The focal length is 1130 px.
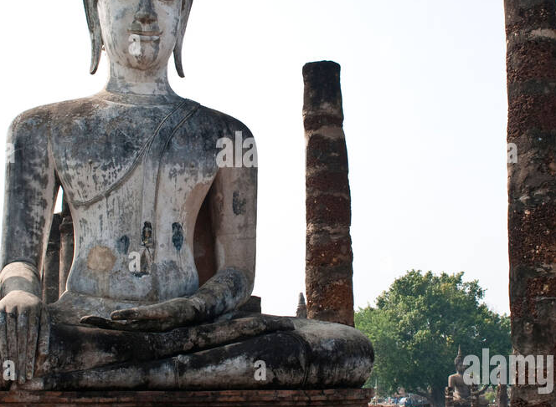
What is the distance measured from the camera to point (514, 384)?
8980mm

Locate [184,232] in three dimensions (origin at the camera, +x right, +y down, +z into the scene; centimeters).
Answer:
(-79, 25, 951)

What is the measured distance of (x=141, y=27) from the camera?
9634mm

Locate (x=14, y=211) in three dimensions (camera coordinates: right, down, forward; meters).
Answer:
(-2.19, 0.06, 9.33)

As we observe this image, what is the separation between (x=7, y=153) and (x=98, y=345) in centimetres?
211

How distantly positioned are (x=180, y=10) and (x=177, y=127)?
1.23 meters

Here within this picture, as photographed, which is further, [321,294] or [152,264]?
[321,294]

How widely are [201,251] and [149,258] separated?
87 centimetres

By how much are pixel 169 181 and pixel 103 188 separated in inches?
21.7

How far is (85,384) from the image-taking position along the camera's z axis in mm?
8094

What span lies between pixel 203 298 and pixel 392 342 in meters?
57.7

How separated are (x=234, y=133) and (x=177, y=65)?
911mm

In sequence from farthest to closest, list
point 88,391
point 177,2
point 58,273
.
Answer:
point 58,273 → point 177,2 → point 88,391

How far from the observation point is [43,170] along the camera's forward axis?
30.7ft

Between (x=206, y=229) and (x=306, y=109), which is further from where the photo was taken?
(x=306, y=109)

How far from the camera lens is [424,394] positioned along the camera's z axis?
66.2m

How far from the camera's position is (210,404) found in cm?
838

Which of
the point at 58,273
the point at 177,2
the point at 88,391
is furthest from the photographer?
the point at 58,273

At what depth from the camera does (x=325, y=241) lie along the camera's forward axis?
14946 millimetres

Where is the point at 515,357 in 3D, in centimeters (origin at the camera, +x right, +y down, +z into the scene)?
(189, 123, 902)

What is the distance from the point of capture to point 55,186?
31.1 ft

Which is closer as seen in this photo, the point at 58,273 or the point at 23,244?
the point at 23,244

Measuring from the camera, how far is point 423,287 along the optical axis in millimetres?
69628
